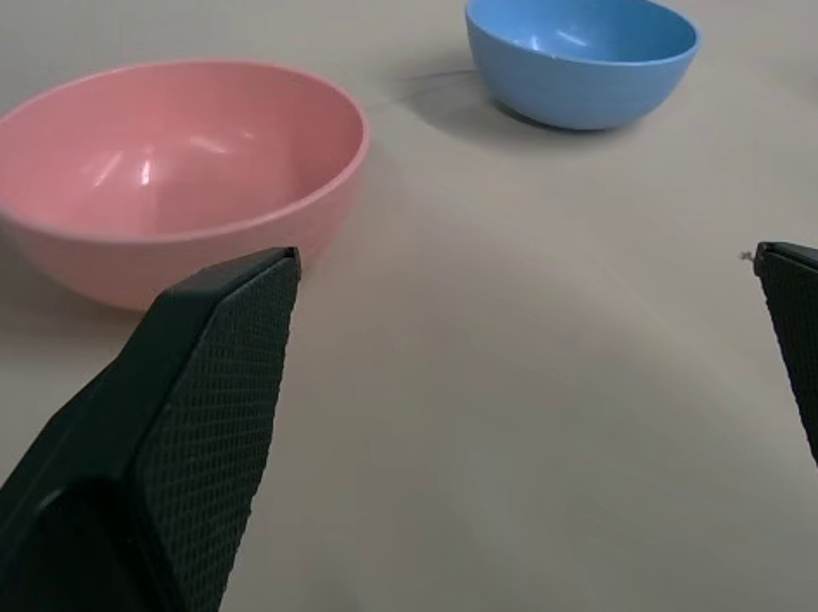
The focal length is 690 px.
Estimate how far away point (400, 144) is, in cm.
34.7
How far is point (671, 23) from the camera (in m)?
0.390
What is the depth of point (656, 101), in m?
0.360
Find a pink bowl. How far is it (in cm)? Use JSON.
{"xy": [170, 175], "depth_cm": 29.0}
